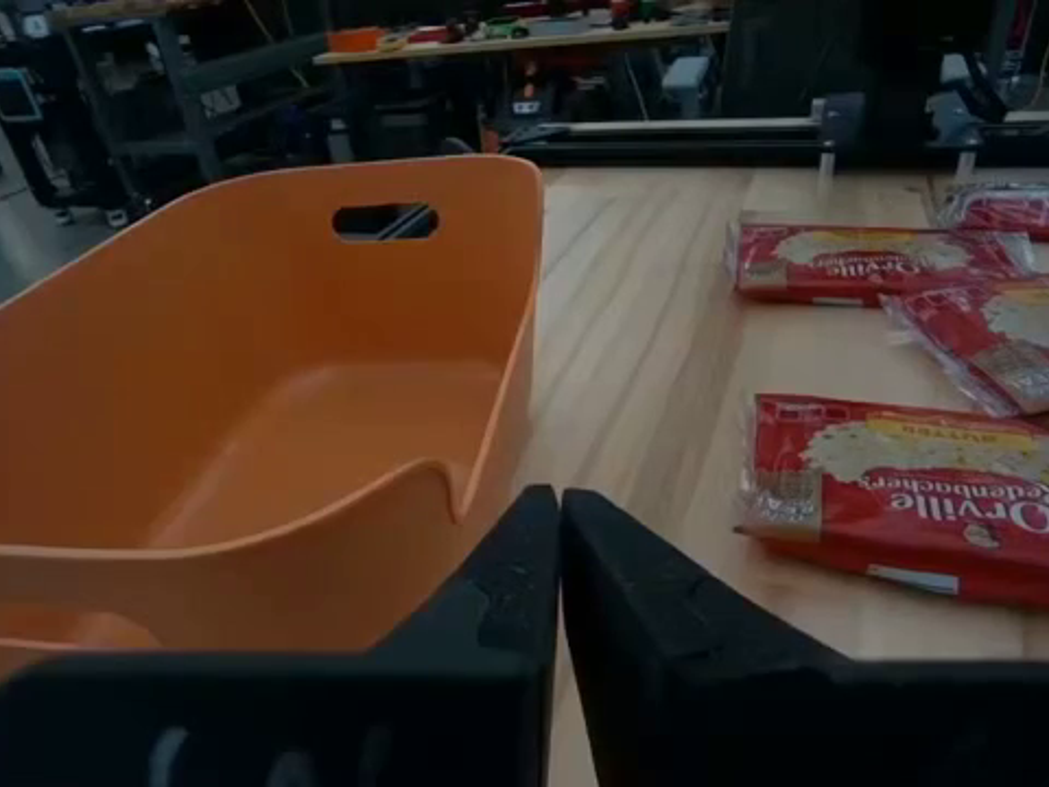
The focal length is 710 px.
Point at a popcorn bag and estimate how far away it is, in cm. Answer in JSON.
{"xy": [835, 265], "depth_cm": 44.3}
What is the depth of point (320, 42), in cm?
354.5
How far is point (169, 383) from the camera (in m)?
0.334
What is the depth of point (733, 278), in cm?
47.2
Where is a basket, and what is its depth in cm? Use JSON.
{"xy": [184, 462], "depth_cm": 33.9}
